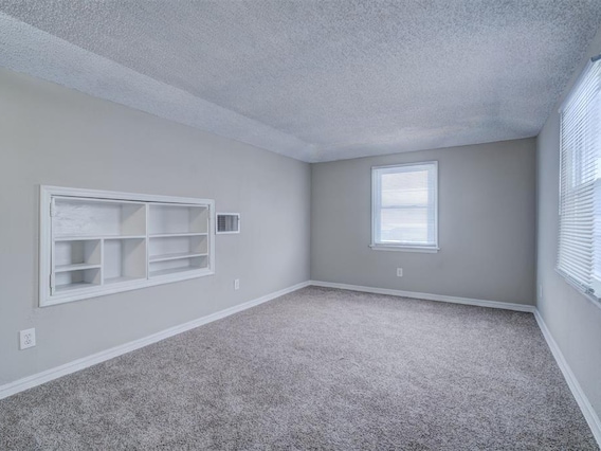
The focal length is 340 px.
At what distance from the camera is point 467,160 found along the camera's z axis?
467 cm

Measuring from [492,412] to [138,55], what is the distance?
10.4 ft

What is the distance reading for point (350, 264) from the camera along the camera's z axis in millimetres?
5543

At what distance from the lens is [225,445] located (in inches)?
68.2

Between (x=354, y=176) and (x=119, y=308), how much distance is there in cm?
388

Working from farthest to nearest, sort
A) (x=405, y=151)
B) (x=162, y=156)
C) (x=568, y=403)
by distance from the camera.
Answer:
(x=405, y=151) > (x=162, y=156) > (x=568, y=403)

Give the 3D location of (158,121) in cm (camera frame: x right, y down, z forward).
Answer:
(-138, -101, 325)

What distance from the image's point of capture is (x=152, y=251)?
344 centimetres

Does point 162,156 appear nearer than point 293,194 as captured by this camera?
Yes

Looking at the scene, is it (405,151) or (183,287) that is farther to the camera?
(405,151)

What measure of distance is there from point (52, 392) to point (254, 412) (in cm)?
142

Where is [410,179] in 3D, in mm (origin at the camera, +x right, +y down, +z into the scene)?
(1640, -692, 5108)

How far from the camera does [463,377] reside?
2.52 metres

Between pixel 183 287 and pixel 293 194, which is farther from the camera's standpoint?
pixel 293 194

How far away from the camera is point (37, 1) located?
5.49 ft

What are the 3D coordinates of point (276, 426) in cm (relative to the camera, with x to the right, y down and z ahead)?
(-13, 113, 190)

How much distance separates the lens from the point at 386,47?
2173 millimetres

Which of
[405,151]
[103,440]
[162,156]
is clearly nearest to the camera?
[103,440]

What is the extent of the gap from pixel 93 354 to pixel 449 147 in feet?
15.7

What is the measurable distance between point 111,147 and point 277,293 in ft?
9.97

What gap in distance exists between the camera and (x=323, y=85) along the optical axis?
278cm

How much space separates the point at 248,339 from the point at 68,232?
1.82 m

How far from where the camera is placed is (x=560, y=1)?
5.63 ft
